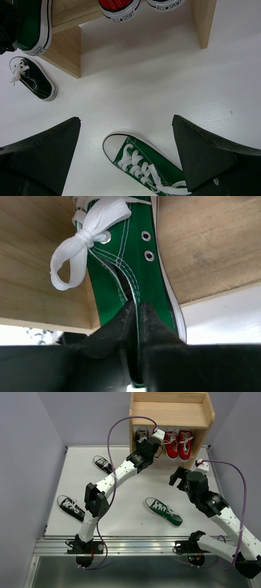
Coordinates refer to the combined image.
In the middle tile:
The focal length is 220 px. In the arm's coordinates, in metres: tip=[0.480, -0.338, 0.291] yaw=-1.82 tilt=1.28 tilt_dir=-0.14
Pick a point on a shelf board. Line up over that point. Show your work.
Shelf board: at (220, 237)
Going straight down, the gripper lands at: (138, 304)
Gap right in the image ≈ 0.058 m
Gap up in the image ≈ 0.067 m
Image right, in the arm's axes = (cos(yaw), sin(yaw)) = (cos(-1.82), sin(-1.82)) = (-0.247, -0.969)
Image up, in the arm's axes = (-sin(yaw), cos(yaw)) = (0.969, -0.247)
Move = gap right × image right + gap up × image up = 0.058 × (-0.247, -0.969) + 0.067 × (0.969, -0.247) = (0.051, -0.073) m
Target = tip + move = (0.480, -0.338) + (0.051, -0.073) = (0.531, -0.411) m
Length of the move = √(0.051² + (-0.073)²) = 0.089 m
Lined up to begin with (within 0.02 m)? 0.089 ≥ 0.02, so no
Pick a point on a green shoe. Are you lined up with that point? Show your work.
Green shoe: at (129, 243)
Going straight down, the gripper lands at: (138, 304)
Gap right in the image ≈ -0.002 m
Gap up in the image ≈ 0.039 m
Image right, in the arm's axes = (cos(yaw), sin(yaw)) = (cos(-1.82), sin(-1.82)) = (-0.247, -0.969)
Image up, in the arm's axes = (-sin(yaw), cos(yaw)) = (0.969, -0.247)
Move = gap right × image right + gap up × image up = -0.002 × (-0.247, -0.969) + 0.039 × (0.969, -0.247) = (0.038, -0.008) m
Target = tip + move = (0.480, -0.338) + (0.038, -0.008) = (0.518, -0.346) m
Length of the move = √(0.038² + (-0.008)²) = 0.039 m
Lined up (within 0.02 m)? 0.039 ≥ 0.02, so no
